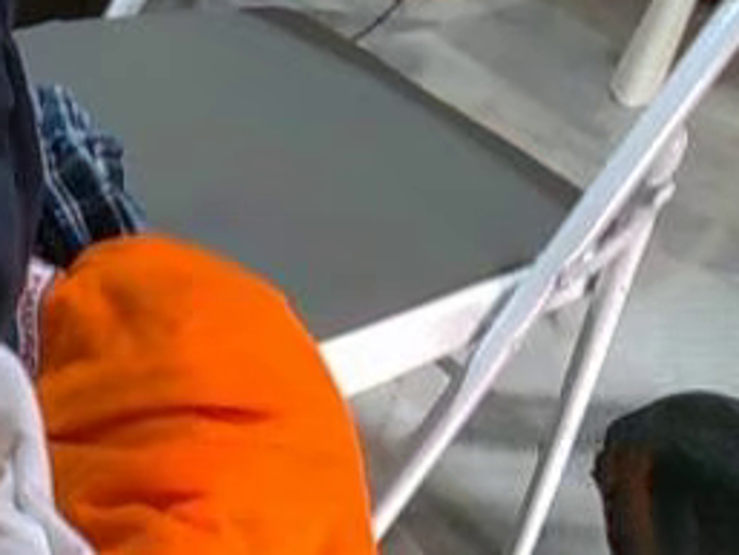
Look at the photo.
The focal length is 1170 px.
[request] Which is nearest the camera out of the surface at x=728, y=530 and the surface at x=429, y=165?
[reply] The surface at x=728, y=530
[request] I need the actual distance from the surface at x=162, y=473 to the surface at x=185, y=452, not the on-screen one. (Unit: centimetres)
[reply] 0.8 centimetres
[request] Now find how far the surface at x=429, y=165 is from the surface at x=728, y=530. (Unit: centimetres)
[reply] 73.6 centimetres
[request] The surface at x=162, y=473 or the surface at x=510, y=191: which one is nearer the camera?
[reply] The surface at x=162, y=473
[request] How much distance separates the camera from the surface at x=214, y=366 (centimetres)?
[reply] 30.6 centimetres
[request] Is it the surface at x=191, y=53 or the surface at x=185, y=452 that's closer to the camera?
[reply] The surface at x=185, y=452
